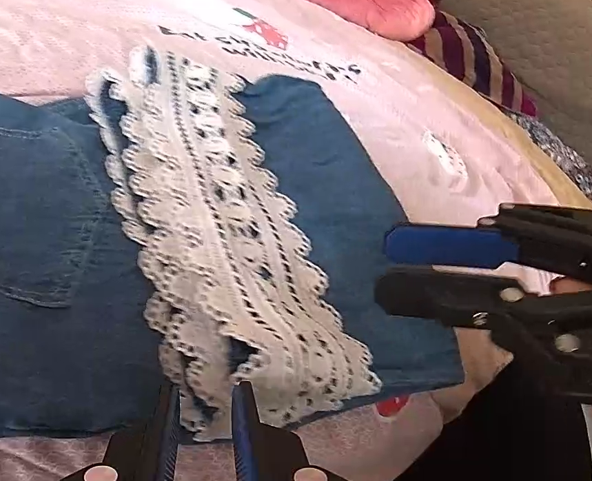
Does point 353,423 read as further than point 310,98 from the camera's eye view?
No

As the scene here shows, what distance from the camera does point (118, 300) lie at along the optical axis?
0.466 feet

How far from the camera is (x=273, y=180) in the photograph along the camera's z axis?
212 millimetres

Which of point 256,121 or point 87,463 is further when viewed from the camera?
point 256,121

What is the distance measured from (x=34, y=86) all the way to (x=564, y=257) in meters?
0.32

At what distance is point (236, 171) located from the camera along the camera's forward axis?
7.70 inches

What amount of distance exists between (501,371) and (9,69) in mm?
445

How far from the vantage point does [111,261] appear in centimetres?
15.0

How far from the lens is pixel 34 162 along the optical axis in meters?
0.15

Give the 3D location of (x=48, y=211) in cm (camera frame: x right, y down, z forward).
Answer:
(-9.5, -1.4, 14.5)

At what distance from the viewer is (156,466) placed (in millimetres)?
76

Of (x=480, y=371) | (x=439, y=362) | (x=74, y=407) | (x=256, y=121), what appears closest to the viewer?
(x=74, y=407)

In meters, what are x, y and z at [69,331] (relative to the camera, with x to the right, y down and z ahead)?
(-0.073, 0.029, 0.122)

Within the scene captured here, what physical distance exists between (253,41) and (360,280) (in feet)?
1.23

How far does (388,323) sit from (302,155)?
10.4 cm

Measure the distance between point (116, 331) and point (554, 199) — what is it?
1.910 feet

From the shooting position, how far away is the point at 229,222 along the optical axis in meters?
0.17

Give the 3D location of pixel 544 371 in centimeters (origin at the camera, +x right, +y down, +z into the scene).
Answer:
(8.0, 3.6, 11.2)

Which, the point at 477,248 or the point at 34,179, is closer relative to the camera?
the point at 34,179

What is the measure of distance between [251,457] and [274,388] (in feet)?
0.18

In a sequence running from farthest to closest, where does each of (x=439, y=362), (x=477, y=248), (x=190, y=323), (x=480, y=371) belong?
(x=480, y=371), (x=439, y=362), (x=477, y=248), (x=190, y=323)

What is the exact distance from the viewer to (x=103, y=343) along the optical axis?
0.13 m

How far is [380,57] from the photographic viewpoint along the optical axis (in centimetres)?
65.6
